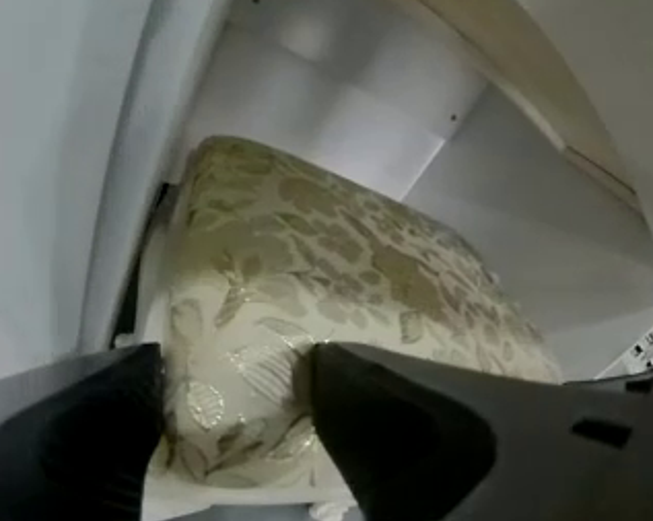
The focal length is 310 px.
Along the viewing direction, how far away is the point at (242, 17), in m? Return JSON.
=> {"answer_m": 0.445}
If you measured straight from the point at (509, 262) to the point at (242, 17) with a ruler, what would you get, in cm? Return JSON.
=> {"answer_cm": 68.4}
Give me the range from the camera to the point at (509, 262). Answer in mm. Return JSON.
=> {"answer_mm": 593}
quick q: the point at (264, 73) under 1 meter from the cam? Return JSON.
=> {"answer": true}
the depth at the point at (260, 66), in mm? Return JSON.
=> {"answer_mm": 527}
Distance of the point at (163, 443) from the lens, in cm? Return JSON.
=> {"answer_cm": 8.1}
